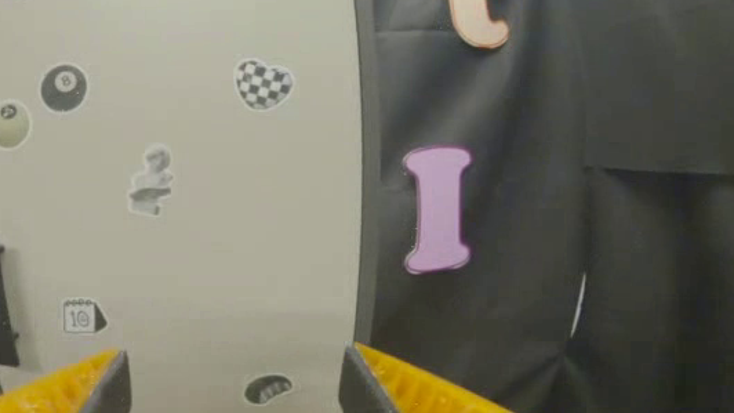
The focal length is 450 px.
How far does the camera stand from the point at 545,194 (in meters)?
1.002

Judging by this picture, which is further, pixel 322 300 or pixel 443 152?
pixel 443 152

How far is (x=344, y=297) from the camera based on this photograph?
401 mm

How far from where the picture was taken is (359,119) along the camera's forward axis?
0.381 m

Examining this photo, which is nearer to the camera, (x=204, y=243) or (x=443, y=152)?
(x=204, y=243)

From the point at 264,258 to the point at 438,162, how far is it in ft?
2.169

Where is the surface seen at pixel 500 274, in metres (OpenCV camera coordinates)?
(0.328, 0.182, 1.022)

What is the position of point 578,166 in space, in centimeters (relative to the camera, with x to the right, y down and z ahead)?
(53.0, -9.7, 99.0)

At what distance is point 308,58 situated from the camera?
1.181 feet

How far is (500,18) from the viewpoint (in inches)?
37.11

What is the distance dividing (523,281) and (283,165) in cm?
84.3

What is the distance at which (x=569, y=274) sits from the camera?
1025mm

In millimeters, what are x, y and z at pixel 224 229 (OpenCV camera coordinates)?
(-119, 23, 360)

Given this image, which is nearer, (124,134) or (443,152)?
(124,134)

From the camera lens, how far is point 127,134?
0.323 metres

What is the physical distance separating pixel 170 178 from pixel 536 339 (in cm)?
103.0

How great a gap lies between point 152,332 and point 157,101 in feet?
0.778

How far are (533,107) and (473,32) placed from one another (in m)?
0.237

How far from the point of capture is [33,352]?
31.8 cm

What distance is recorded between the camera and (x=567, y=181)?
39.21 inches

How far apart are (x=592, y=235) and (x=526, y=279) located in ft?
0.679
